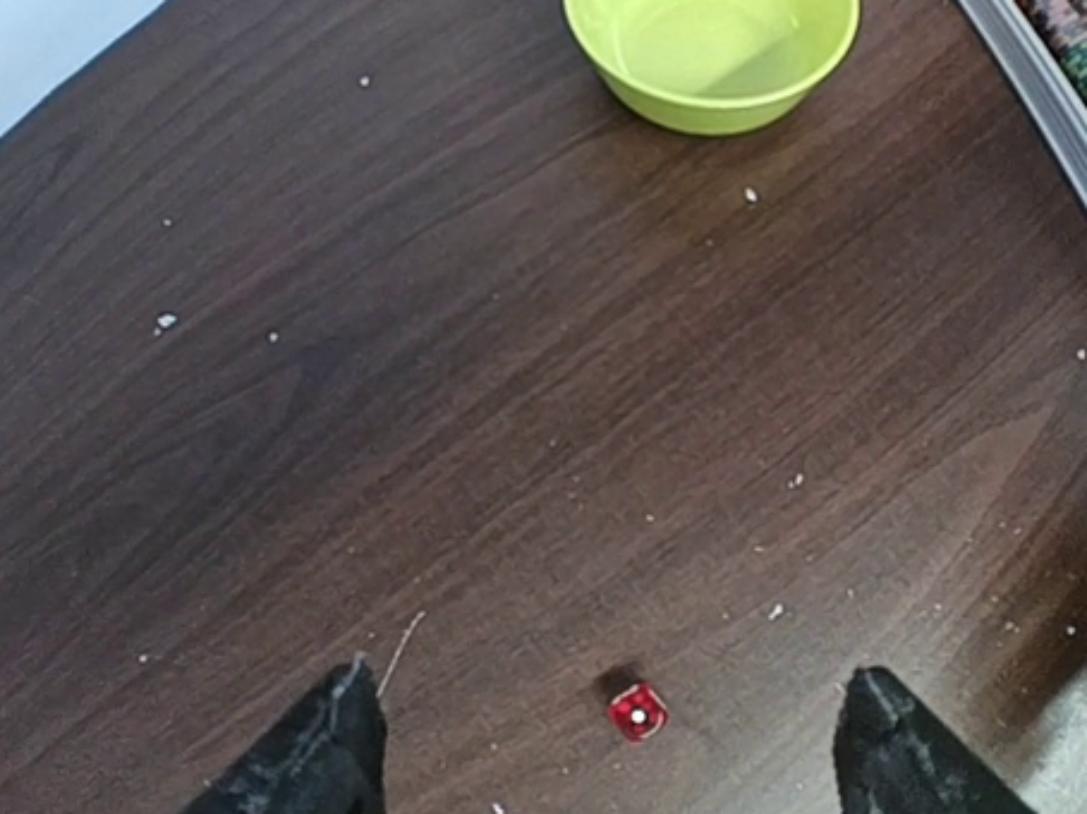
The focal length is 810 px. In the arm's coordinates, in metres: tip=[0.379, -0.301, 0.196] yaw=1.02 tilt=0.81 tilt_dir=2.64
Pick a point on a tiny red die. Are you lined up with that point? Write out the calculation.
Tiny red die: at (640, 714)
Where the gripper would land if it went straight down: (633, 649)
Offset right in the picture ≈ 0.002 m
Offset up in the picture ≈ -0.023 m
Picture right, in the arm's axes = (cos(yaw), sin(yaw)) = (cos(1.02), sin(1.02)) = (0.523, 0.852)
Picture up, in the arm's axes = (-sin(yaw), cos(yaw)) = (-0.852, 0.523)
Move = offset right × picture right + offset up × picture up = 0.002 × (0.523, 0.852) + (-0.023) × (-0.852, 0.523) = (0.021, -0.010) m
Target = tip + move = (0.379, -0.301) + (0.021, -0.010) = (0.400, -0.311) m
Distance to move = √(0.021² + (-0.010)²) = 0.023 m
Lined up (within 0.02 m)? 0.023 ≥ 0.02, so no
